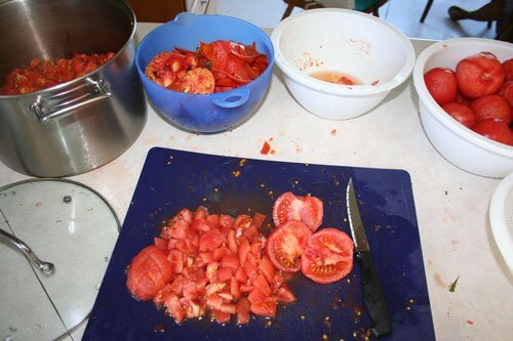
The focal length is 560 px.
I'd like to know the width of the blue plastic bowl seen at 204,103. [millimetres] Digits only.
Answer: 202
What's the minimum gripper opening that fits around the white ceramic bowl seen at 342,55, in millimetres? Digits only.
Answer: 240
What would a ruler say the kitchen knife is, lengthwise, in millimetres? Digits only.
Answer: 209
